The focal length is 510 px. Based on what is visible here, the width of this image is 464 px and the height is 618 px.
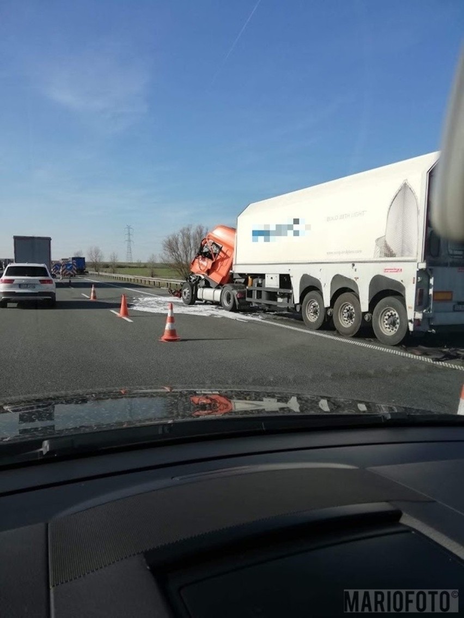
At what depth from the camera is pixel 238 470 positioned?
2383 millimetres

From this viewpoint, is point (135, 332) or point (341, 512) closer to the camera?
point (341, 512)

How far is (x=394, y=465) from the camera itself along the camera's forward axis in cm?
254

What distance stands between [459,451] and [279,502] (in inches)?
55.3

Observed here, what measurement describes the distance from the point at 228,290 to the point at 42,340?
879cm

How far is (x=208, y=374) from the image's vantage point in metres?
7.57

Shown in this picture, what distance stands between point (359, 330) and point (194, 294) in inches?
413

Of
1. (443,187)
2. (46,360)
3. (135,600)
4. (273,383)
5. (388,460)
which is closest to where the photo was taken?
(135,600)

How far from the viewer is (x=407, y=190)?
33.2ft

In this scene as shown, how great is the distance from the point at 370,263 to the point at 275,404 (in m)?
8.14

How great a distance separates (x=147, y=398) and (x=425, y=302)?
7659mm

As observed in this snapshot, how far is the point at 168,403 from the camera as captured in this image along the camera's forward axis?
3.53 meters

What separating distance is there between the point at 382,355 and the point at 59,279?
5373 centimetres

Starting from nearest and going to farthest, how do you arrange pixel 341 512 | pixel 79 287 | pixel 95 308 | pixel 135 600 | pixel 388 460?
pixel 135 600 < pixel 341 512 < pixel 388 460 < pixel 95 308 < pixel 79 287

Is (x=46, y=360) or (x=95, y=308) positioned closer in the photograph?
(x=46, y=360)

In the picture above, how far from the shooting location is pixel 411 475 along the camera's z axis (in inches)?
93.6

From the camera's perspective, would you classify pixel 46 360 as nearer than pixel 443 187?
No

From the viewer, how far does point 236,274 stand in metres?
18.8

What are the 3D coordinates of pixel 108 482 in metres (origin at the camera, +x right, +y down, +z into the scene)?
(-0.55, 0.77, 2.26)

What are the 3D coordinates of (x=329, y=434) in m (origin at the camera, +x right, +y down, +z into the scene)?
(0.59, 0.76, 3.08)

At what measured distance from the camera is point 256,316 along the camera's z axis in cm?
1750

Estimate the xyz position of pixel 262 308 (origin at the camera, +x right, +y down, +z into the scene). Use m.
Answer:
(1.13, -0.02, 19.02)

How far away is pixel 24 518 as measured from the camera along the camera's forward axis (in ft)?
6.20
